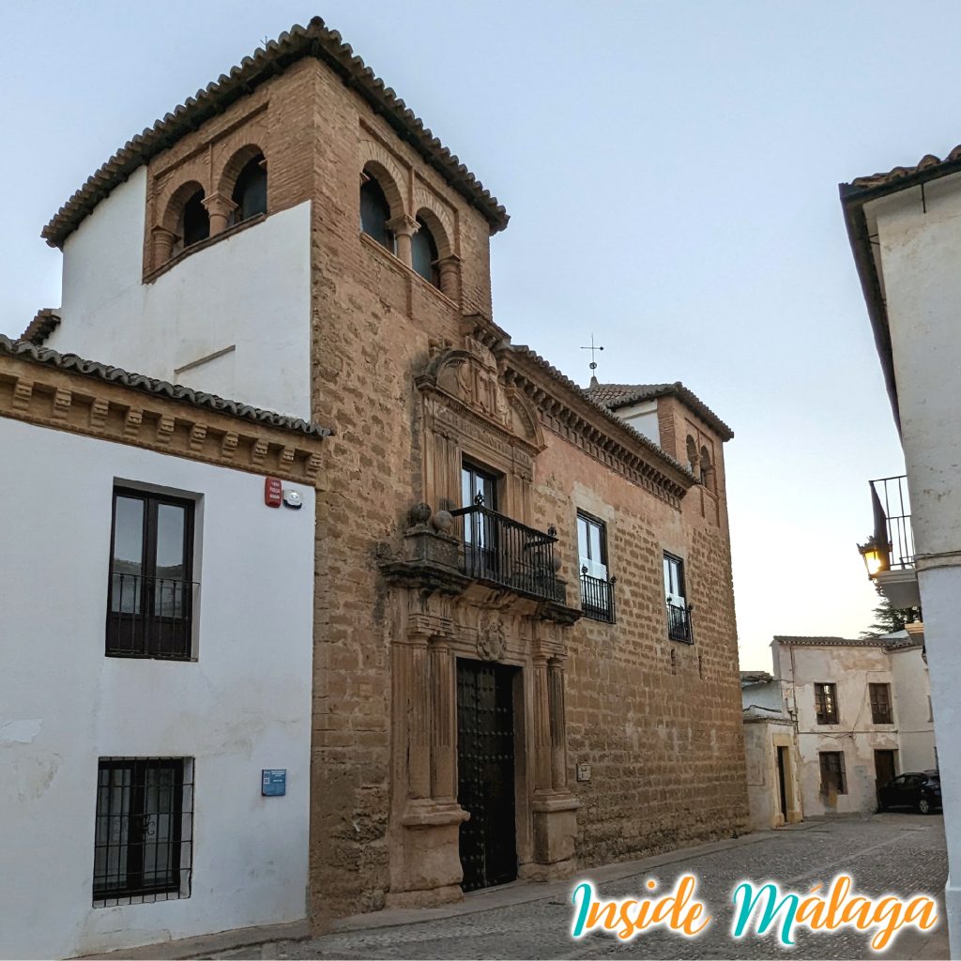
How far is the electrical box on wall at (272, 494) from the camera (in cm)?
985.9
